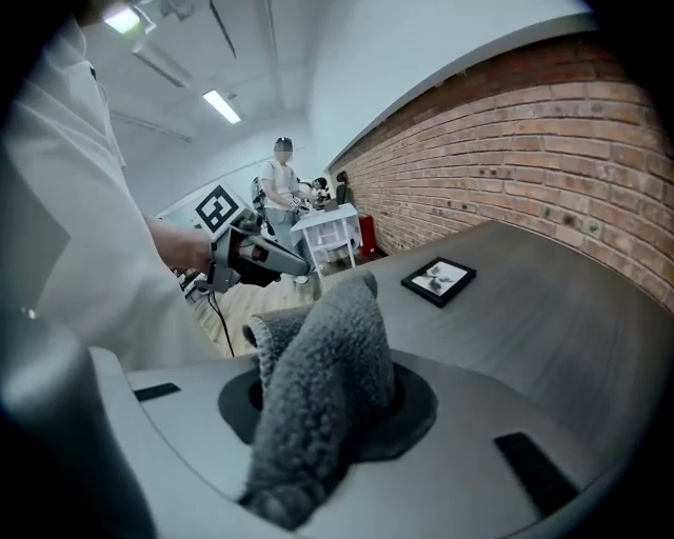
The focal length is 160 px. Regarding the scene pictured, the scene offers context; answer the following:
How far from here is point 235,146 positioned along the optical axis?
2875mm

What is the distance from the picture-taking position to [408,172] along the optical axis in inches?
40.32

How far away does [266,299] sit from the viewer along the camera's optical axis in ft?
6.10

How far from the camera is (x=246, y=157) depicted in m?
3.04

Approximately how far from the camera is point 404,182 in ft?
3.66

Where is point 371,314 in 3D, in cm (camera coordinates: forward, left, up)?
(7.5, -1.8, -2.4)

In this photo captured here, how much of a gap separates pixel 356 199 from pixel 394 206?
1110mm

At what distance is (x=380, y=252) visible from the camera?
6.846 ft

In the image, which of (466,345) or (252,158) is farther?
(252,158)

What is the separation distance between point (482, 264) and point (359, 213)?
220.8 cm

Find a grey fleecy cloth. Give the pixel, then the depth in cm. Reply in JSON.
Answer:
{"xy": [315, 338], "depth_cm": 6.2}

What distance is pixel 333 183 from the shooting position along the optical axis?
3394 mm

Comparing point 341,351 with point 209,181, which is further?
point 209,181

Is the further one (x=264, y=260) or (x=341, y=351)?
(x=264, y=260)

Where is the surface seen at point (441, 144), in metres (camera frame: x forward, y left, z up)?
(0.648, -0.585, 0.661)

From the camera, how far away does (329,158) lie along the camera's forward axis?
2.54 meters

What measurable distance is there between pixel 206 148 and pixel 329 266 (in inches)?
163.73

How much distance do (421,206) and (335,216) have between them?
72.4 centimetres
